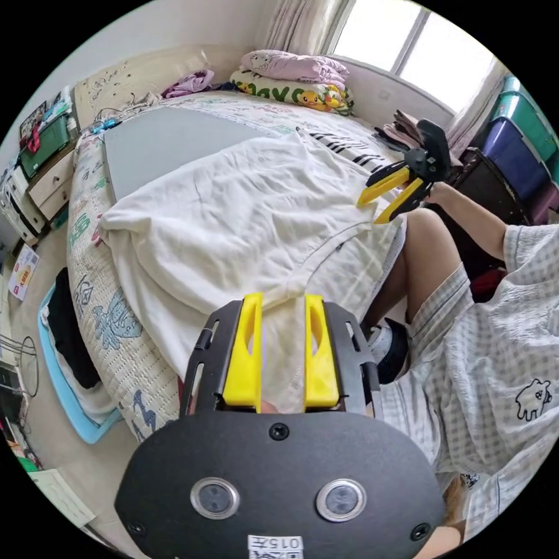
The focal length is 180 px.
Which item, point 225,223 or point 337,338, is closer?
point 337,338

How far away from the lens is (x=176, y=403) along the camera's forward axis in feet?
0.469

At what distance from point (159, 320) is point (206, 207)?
191 millimetres

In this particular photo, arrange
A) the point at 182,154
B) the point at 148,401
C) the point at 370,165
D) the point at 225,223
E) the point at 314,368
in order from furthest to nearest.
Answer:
the point at 370,165
the point at 182,154
the point at 225,223
the point at 148,401
the point at 314,368

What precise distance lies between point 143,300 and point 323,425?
0.237 m

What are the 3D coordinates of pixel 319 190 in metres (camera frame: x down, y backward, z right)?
(-0.182, -0.335, 0.080)

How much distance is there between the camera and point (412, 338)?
15.83 inches

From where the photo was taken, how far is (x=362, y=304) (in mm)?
238

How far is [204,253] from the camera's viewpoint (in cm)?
21.1

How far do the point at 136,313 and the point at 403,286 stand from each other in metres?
0.712

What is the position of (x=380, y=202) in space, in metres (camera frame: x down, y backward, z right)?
(-0.188, -0.366, 0.241)

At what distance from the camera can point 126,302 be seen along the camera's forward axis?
187 mm

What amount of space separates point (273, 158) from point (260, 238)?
0.259 m

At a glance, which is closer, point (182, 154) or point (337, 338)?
point (337, 338)

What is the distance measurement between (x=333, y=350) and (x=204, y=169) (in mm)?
407

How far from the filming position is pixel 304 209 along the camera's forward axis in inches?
11.67

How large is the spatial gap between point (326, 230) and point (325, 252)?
0.155 feet

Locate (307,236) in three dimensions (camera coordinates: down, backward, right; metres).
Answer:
(-0.066, -0.267, 0.043)

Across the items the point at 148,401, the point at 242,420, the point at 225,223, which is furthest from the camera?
the point at 225,223

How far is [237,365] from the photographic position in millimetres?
71

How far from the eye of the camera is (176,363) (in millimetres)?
156

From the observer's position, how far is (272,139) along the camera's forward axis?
428 mm

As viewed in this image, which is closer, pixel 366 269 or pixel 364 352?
pixel 364 352
